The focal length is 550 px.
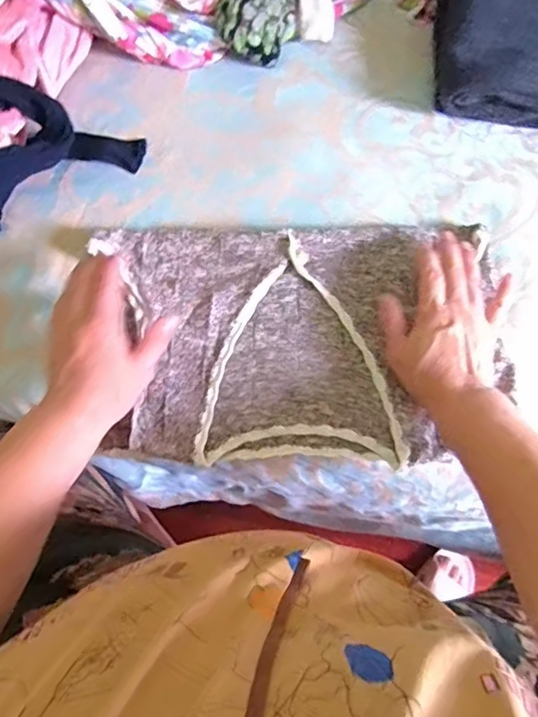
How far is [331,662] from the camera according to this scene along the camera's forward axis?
250 mm

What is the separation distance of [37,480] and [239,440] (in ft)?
0.598

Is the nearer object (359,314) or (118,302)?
(118,302)

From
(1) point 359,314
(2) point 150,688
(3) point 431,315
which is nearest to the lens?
(2) point 150,688

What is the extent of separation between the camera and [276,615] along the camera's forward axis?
0.981 ft

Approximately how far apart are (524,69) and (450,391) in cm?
37.9

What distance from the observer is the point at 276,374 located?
533 millimetres

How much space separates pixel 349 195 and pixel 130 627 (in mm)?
471

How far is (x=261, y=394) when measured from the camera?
1.740 ft

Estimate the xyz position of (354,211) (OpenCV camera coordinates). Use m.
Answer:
(0.092, -0.158, 0.594)

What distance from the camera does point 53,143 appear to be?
57.3 cm

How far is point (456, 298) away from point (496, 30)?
1.049 feet

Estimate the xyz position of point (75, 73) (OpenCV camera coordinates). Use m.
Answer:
(-0.224, -0.329, 0.637)

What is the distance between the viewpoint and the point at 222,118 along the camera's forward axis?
2.046ft

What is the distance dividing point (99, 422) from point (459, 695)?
0.325 meters

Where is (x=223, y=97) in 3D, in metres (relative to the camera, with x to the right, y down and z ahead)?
(-0.052, -0.301, 0.636)

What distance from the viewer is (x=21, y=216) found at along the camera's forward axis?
0.584 meters

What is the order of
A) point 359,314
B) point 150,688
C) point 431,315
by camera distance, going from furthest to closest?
point 359,314 → point 431,315 → point 150,688

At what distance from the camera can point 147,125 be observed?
0.626 metres

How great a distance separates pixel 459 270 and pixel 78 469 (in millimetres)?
376

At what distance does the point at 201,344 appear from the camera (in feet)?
1.785

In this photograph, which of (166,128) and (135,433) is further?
(166,128)

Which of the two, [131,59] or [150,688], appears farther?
[131,59]
